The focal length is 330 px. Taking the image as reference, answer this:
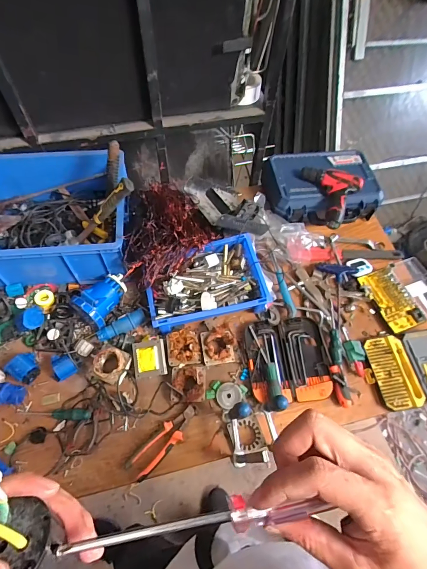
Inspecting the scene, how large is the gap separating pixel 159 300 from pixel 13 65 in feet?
2.303

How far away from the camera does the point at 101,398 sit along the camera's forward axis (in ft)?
2.580

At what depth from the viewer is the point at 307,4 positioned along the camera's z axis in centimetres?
165.1

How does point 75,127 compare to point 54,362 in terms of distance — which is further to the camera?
point 75,127

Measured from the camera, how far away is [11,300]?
34.19 inches

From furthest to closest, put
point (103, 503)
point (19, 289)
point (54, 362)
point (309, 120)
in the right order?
point (309, 120) > point (103, 503) > point (19, 289) > point (54, 362)

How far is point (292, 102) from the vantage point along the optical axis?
6.518ft

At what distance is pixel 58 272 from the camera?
897mm

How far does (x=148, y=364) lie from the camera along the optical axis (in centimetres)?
77.8

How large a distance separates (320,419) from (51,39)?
1074 mm

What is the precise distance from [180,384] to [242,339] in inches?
8.67

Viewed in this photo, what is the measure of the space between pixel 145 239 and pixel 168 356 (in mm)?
299

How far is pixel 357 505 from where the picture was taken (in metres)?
0.178

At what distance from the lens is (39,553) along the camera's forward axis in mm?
166

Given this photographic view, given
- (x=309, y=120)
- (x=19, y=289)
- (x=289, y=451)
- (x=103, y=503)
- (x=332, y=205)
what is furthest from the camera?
(x=309, y=120)

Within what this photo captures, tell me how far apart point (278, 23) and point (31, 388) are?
1.141 m

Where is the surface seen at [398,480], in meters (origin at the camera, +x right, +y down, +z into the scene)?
(0.112, 0.119, 0.198)

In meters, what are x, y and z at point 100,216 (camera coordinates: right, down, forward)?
(-0.302, -0.180, 0.870)

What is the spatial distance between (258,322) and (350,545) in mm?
698

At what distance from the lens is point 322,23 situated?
156.2 centimetres

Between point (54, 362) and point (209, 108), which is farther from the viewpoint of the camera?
point (209, 108)

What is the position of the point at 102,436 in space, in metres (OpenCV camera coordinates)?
(-0.256, 0.351, 0.753)

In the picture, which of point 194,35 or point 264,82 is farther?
point 264,82
